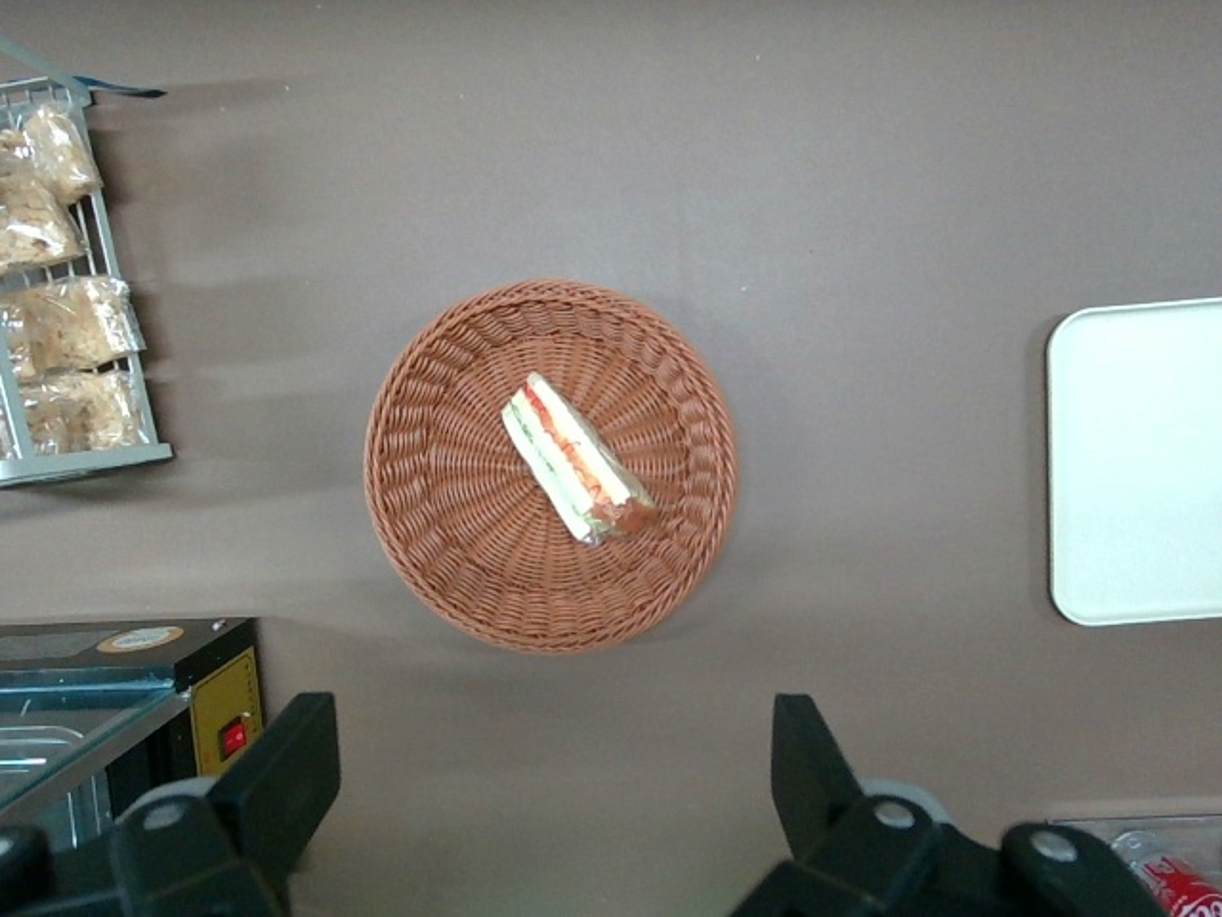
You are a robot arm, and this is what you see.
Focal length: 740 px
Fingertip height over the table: 18.5 inches
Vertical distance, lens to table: 24.7 inches
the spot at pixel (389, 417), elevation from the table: 1.8 inches
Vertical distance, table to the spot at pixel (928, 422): 0.0 inches
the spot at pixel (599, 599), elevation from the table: 1.1 inches
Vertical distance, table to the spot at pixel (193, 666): 3.9 inches
